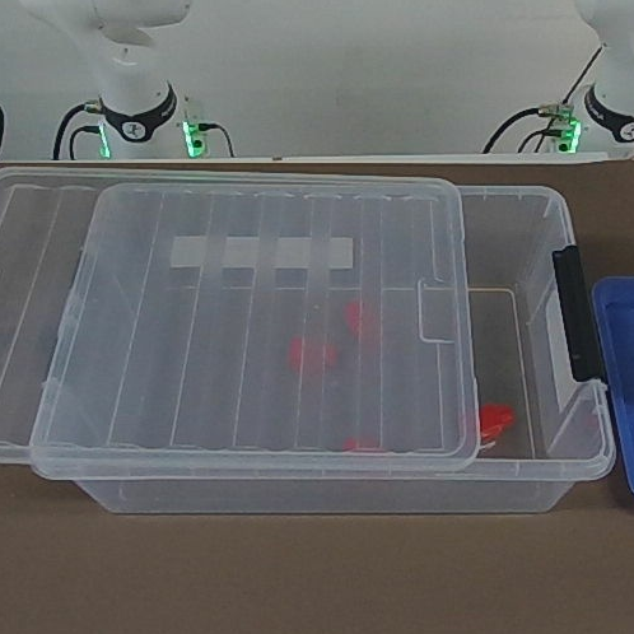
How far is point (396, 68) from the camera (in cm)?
185.5
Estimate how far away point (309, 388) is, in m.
0.805
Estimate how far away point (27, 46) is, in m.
1.763
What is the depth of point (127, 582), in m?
0.860
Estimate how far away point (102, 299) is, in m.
0.863
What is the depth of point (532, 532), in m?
0.902
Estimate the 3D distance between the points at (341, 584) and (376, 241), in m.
0.392
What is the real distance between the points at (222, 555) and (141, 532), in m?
0.098
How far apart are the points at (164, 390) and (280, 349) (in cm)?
12.6
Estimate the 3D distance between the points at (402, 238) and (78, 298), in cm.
37.3
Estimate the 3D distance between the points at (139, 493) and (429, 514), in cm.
34.1
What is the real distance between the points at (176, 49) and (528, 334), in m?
1.178
